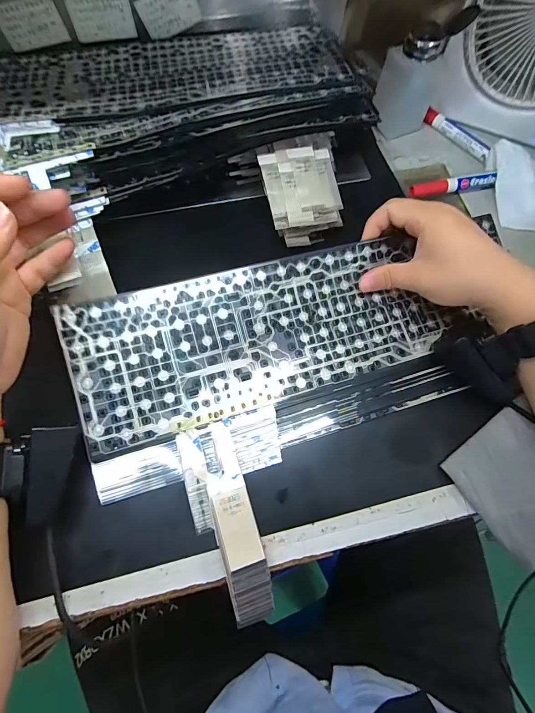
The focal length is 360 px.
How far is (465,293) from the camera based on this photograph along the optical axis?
30.0cm

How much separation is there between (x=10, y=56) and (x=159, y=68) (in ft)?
0.531

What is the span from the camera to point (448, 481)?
0.998 ft

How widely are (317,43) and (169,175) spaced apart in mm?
213

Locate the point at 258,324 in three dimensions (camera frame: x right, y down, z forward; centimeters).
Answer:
(-0.8, -2.8, 31.5)

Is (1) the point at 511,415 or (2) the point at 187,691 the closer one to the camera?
(1) the point at 511,415

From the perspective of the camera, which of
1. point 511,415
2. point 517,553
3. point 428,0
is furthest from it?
point 428,0

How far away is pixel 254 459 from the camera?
0.983 feet

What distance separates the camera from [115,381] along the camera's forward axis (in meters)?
0.286

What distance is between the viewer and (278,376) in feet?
1.016

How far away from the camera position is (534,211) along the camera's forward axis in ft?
1.401

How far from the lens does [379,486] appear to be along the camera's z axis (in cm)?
30.3

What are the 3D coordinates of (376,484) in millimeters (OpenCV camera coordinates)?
(92, 108, 303)

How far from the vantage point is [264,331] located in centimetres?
31.6

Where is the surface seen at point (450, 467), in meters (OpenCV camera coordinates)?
(0.157, 0.095, 0.305)

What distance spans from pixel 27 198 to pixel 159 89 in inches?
7.83

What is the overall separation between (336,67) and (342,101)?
41 millimetres

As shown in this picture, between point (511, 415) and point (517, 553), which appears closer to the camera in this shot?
point (517, 553)

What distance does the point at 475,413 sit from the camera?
325mm

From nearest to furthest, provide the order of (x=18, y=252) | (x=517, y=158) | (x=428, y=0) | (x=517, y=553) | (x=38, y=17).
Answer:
(x=18, y=252), (x=517, y=553), (x=38, y=17), (x=517, y=158), (x=428, y=0)

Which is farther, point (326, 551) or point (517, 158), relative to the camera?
point (517, 158)

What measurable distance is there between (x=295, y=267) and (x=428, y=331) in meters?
0.141

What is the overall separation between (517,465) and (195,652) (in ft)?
1.526
